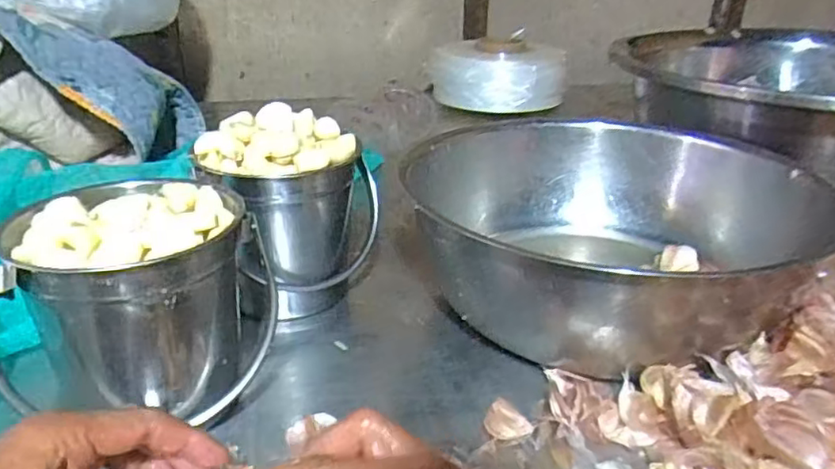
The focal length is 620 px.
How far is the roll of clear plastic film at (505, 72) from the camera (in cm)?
110.5
